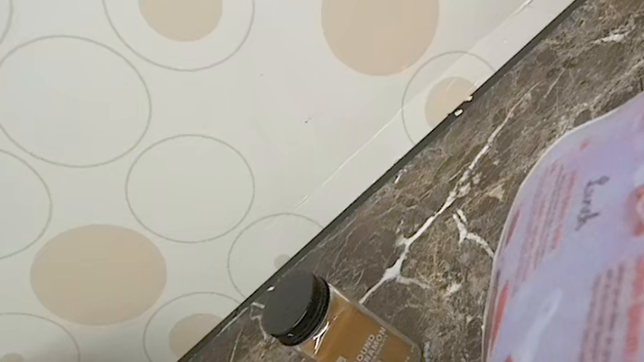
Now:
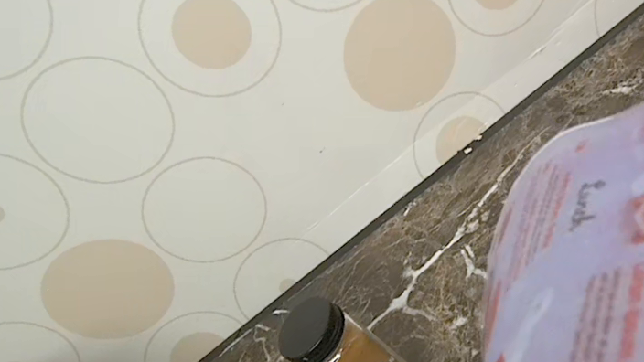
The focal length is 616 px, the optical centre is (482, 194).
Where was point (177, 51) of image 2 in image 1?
[146, 25]
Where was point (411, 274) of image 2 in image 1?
[403, 243]
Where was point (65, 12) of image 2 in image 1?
out of view
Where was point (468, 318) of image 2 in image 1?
[462, 284]
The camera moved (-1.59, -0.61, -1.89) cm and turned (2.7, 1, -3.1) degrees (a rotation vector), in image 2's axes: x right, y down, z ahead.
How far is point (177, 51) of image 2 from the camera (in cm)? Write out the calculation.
Same point in image 1: (146, 25)
Lens distortion: small, but non-square pixels can throw off triangulation
Depth by eye: about 48.7 cm
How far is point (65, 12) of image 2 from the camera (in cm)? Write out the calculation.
Same point in image 1: out of view, so can't triangulate
Depth by eye: about 44.4 cm
